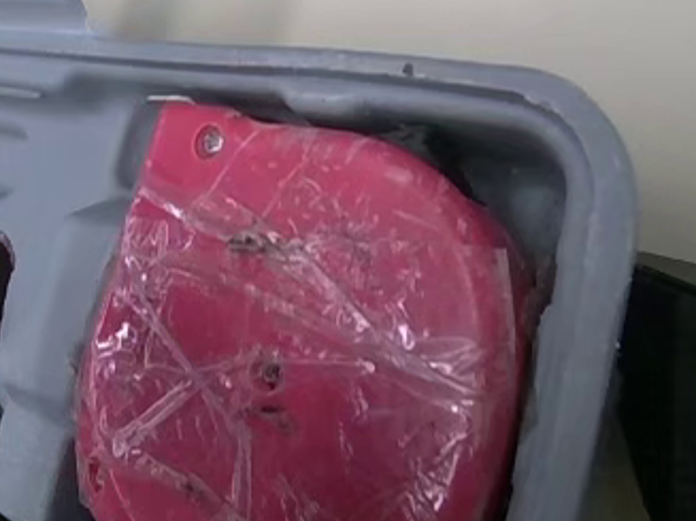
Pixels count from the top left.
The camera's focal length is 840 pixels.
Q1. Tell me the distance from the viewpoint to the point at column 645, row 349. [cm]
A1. 9.3 cm

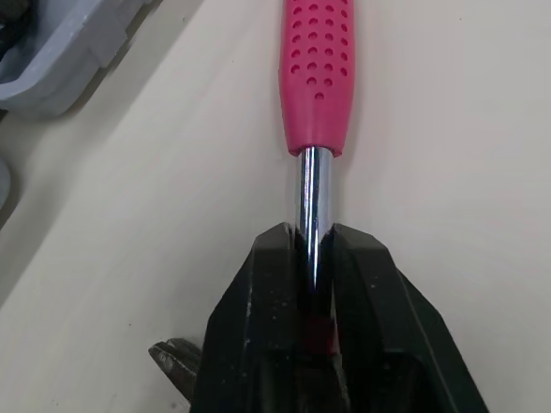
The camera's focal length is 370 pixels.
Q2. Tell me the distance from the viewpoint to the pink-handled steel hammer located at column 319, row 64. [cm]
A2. 10.1 cm

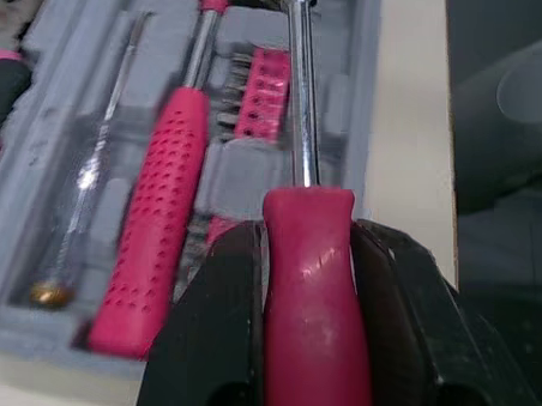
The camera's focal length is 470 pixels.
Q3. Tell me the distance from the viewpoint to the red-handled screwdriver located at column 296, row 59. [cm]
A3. 11.6 cm

